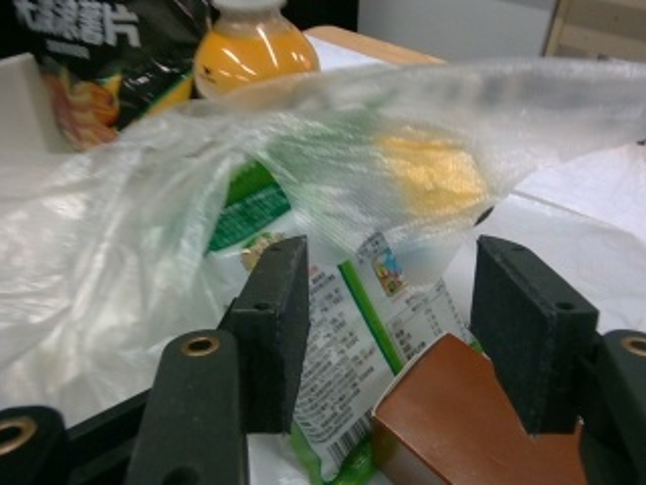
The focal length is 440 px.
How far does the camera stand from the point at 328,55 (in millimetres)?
535

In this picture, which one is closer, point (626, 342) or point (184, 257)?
point (626, 342)

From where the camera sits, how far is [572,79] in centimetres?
12.3

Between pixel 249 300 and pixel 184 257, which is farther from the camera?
pixel 184 257

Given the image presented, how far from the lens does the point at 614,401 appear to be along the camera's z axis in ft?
0.18

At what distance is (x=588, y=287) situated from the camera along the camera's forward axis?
254 millimetres

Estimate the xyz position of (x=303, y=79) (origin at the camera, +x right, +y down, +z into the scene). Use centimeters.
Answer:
(-0.7, -6.7, 18.1)

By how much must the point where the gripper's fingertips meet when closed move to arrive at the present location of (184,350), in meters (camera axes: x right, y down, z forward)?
(-0.038, 0.010, -0.045)

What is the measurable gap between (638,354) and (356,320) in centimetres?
12.5

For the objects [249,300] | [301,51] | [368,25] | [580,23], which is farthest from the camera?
[368,25]

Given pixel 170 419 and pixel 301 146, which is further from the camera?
pixel 301 146

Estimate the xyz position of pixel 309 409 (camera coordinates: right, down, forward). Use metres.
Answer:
(-0.005, 0.065, 0.173)

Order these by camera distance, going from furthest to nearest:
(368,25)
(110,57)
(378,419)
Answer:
(368,25) → (110,57) → (378,419)

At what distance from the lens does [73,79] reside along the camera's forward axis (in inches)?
11.64

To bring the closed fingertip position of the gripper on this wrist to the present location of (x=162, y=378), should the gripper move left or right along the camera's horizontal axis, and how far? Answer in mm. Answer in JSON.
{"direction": "left", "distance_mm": 38}

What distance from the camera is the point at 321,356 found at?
172 mm

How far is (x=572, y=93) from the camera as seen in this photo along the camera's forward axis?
0.408 feet

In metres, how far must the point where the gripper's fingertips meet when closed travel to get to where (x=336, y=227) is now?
0.06

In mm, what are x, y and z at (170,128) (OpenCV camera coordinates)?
(-54, -41, 160)

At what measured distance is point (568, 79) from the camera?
0.12 meters

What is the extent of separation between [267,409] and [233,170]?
3.53 inches

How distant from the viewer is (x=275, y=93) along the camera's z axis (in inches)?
6.97

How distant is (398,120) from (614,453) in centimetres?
12.8

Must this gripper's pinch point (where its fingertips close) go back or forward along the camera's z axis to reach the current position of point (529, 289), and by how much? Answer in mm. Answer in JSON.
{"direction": "back", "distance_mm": 36}

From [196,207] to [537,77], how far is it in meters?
0.11

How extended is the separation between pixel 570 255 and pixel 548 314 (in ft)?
0.79

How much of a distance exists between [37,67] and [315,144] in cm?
27.0
